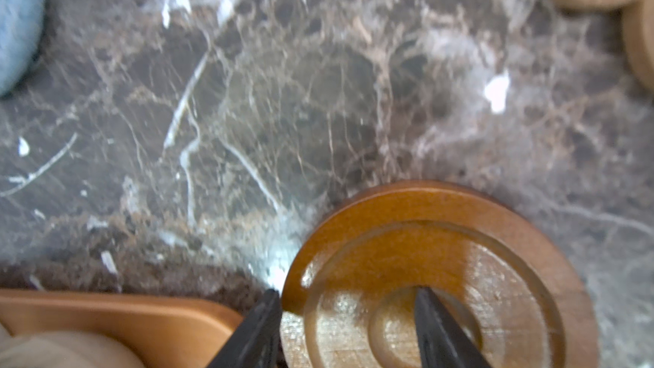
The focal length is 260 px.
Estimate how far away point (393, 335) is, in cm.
9.5
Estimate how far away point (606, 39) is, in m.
0.077
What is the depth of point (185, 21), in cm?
10.0
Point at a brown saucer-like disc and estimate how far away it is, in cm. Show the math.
Location: (415, 234)
Opposite edges: (285, 282), (581, 282)
Span in the image = 581 - 285 = 296 px
Physical span ≈ 9.6 cm
Depth = focal length × physical span / span in the image = 260 × 9.6 / 296 = 8.4 cm
